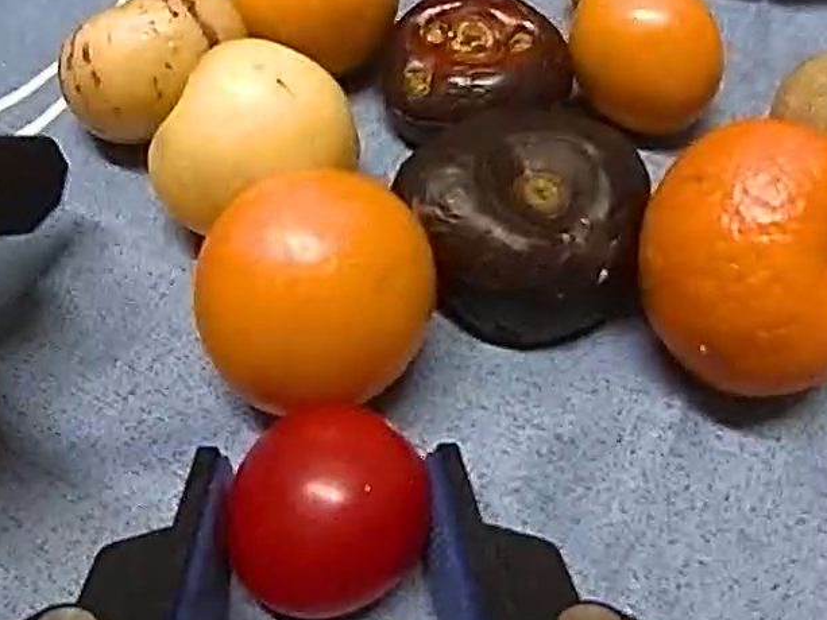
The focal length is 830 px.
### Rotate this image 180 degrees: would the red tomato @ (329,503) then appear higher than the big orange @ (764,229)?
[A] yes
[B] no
A

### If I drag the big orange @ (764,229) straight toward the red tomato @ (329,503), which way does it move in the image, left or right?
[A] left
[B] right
A

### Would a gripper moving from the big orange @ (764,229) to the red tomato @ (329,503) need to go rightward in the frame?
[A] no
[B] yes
A

